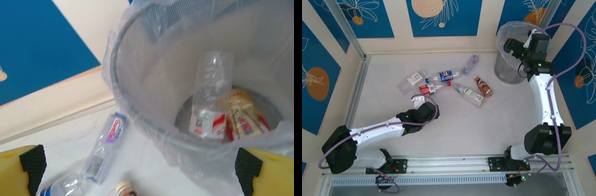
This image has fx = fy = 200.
What's the along-axis gap between the gripper tips and the orange-labelled bottle at x=243, y=115, in centimeters?

About 23.1 cm.

What's the along-axis gap between the gripper tips and the bin at x=144, y=30, in centimeters?

About 23.1 cm.

Looking at the gripper, is the orange-labelled bottle at x=243, y=115 off to its left or its right?

Right.

If the end effector should aim straight at the bin at x=144, y=30, what in-plane move is needed, in centimeters?

0.6 cm to the right, 1.3 cm up.

